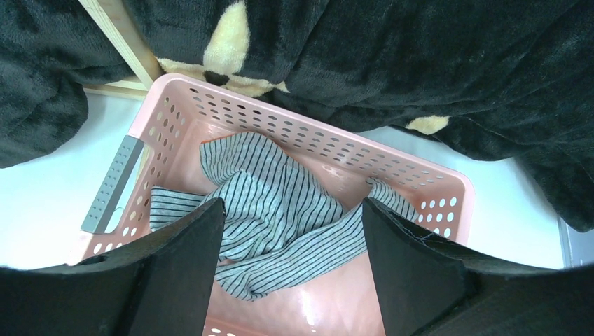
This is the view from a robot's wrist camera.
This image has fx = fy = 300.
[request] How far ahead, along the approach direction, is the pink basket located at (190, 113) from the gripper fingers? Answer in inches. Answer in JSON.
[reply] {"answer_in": 6}
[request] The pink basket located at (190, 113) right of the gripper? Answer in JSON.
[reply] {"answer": false}
